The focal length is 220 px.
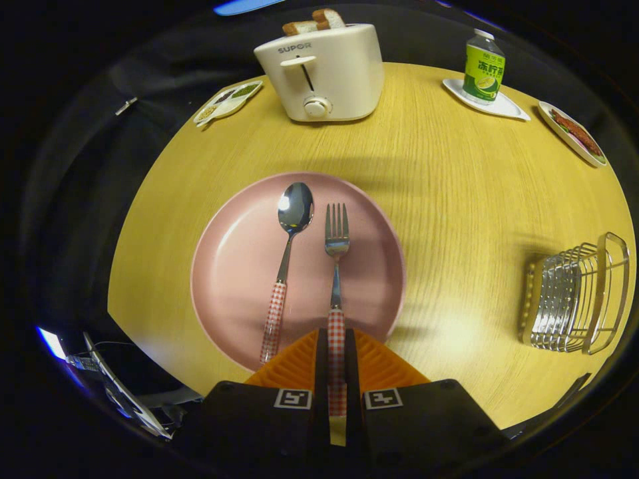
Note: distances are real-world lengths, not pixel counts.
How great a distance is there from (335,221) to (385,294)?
8.5cm

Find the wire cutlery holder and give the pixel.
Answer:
(577, 296)

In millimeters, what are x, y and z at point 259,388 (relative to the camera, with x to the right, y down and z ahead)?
(-25, 66, 63)

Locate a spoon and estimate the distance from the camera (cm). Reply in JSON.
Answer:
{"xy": [289, 246], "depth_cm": 19.9}

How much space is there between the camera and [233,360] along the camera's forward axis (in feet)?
0.52

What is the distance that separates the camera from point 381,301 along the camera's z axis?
160 millimetres

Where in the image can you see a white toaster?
(324, 72)

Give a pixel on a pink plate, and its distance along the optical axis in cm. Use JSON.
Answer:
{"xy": [234, 266], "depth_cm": 20.8}

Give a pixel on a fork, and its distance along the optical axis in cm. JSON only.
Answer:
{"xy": [336, 266], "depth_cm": 17.8}

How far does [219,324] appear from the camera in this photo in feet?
0.60

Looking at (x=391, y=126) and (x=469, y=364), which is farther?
(x=391, y=126)

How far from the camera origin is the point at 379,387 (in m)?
0.07

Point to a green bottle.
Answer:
(483, 66)

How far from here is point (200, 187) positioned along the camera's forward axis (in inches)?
11.14

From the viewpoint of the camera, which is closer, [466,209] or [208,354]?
[466,209]

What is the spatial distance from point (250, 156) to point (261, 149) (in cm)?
1.8

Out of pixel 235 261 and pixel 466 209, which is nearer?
pixel 466 209

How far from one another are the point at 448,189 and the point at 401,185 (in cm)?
5.0

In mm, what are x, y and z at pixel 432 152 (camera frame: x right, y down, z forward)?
(126, -117, 206)

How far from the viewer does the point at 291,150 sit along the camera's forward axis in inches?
10.16

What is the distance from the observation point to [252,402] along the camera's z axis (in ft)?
0.18

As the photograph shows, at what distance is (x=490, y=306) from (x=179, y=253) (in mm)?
360

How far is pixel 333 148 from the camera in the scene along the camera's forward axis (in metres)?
0.24
